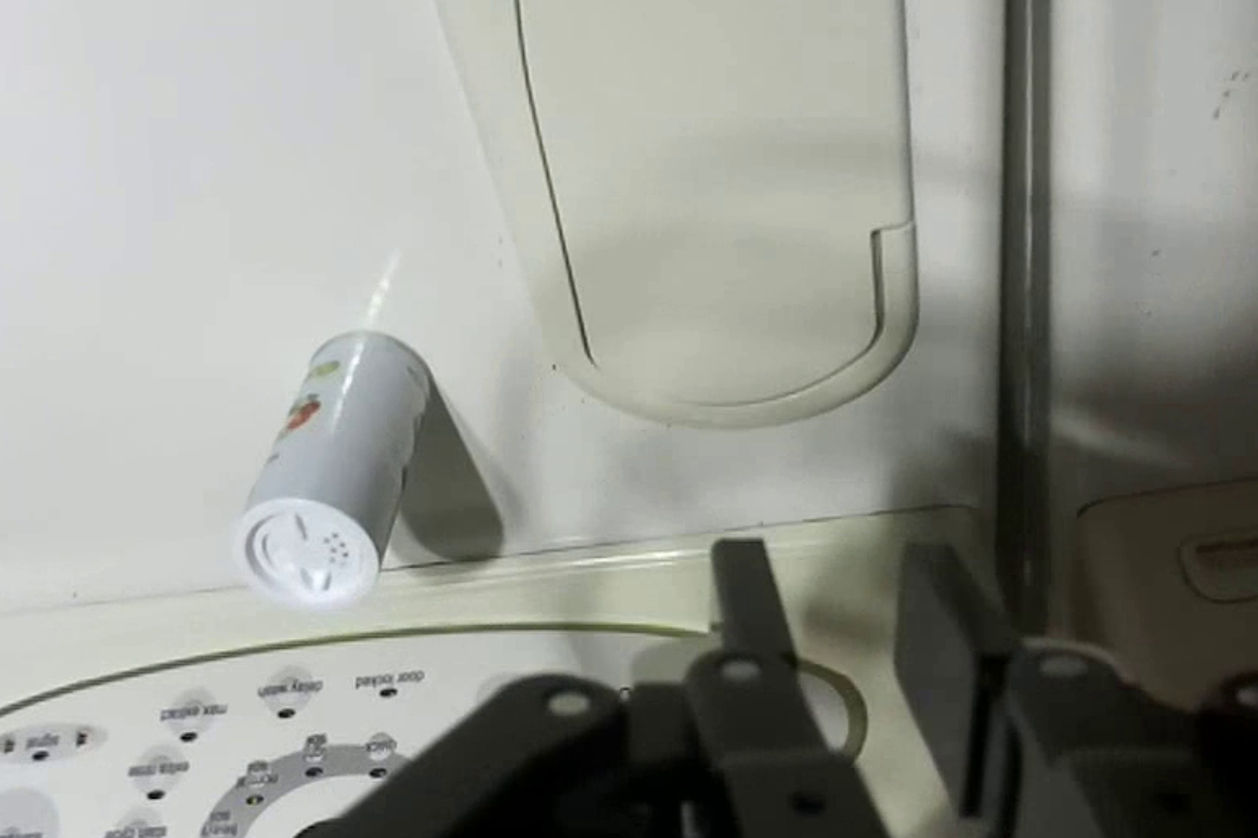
### camera to the white shaker can distance pls
Answer in cm. Number only.
32.1

### Is the white shaker can more than 2 cm in width? (yes/no)
yes

